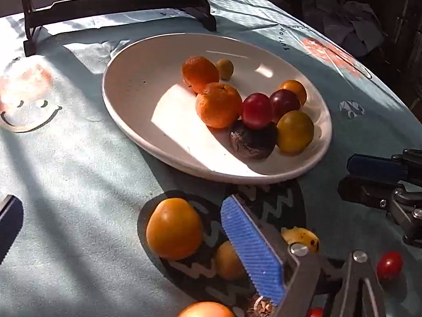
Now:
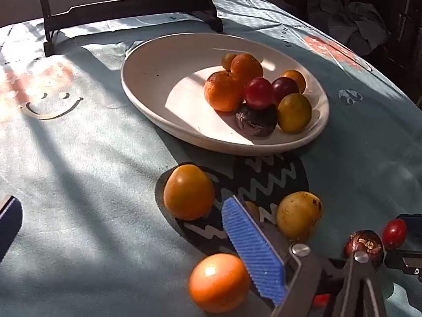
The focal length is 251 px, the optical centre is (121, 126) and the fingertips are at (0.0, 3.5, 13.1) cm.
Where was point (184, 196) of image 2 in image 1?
[169, 236]
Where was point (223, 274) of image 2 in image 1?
out of view
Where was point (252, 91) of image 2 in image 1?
[250, 108]
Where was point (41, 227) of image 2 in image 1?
[15, 261]
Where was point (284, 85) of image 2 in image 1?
[284, 100]
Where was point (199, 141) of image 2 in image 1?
[187, 168]
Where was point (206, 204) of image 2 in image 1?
[193, 244]
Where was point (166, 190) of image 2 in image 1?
[149, 226]
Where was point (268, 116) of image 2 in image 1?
[267, 137]
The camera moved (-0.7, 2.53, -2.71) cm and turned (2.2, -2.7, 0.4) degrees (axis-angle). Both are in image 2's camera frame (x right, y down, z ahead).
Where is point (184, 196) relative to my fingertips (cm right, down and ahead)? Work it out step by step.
Same point in image 1: (169, 236)
Lens distortion: too large to triangulate
Estimated depth: about 16.4 cm
Right of the camera: about 4.4 cm
Down from the camera: about 4.8 cm
From the fingertips = (right, down, depth) - fingertips = (4.4, 4.8, 16.4) - (0.0, 3.5, 13.1) = (4.4, 1.3, 3.3) cm
Would the fingertips close on that exact spot? no
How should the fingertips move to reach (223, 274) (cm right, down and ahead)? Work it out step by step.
Same point in image 1: out of view, so can't triangulate
Estimated depth: about 11.2 cm
Right of the camera: about 5.7 cm
Down from the camera: about 8.2 cm
From the fingertips = (right, down, depth) - fingertips = (5.7, 8.2, 11.2) - (0.0, 3.5, 13.1) = (5.7, 4.7, -1.9) cm
Would the fingertips close on that exact spot? no
